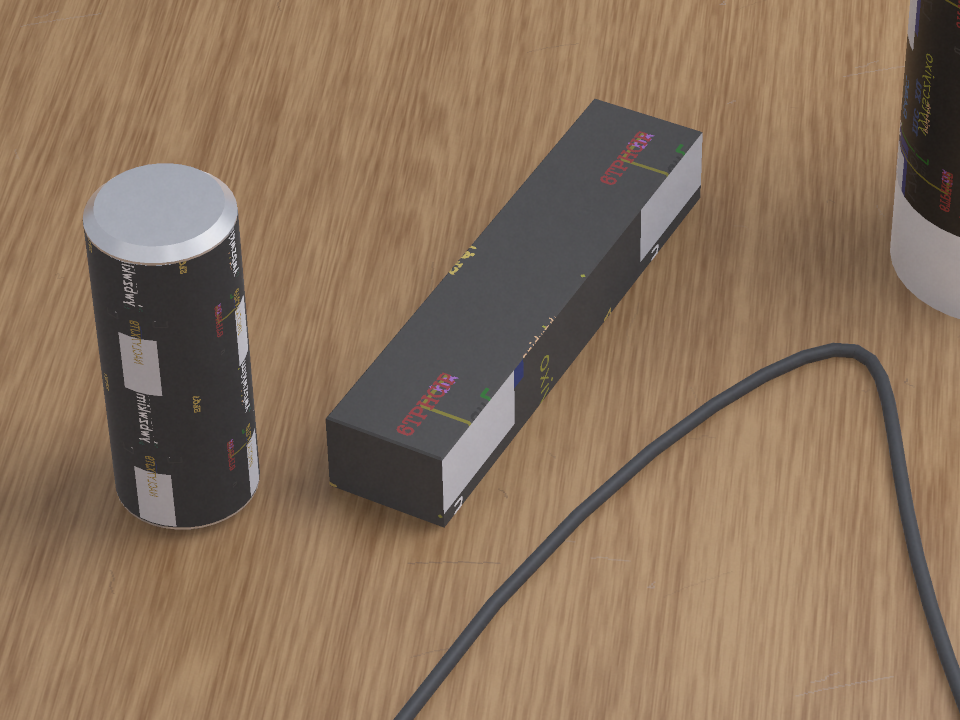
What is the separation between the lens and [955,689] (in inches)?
45.85

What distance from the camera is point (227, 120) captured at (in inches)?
55.77

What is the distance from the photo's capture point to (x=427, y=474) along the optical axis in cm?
122.0

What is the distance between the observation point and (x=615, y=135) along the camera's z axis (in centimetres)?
134.8

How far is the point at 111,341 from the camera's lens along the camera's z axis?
118.0 centimetres

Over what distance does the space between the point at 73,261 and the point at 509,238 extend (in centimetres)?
18.0

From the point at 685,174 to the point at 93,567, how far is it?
293 mm

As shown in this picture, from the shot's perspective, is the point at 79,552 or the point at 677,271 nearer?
the point at 79,552

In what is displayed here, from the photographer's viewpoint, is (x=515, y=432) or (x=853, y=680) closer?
(x=853, y=680)

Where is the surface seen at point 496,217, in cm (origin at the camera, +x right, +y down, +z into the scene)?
(0.6, -5.5, 131.1)

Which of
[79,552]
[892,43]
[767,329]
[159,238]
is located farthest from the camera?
[892,43]

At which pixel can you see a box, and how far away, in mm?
[513, 313], 1269 mm

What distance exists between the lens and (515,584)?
1206 mm

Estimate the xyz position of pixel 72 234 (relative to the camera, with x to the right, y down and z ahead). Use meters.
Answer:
(-0.163, -0.050, 1.363)

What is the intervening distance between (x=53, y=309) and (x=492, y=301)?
0.180 metres

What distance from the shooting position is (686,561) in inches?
48.01

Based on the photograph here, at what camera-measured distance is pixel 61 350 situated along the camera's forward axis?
51.60 inches

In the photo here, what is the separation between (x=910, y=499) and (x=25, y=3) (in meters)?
0.478
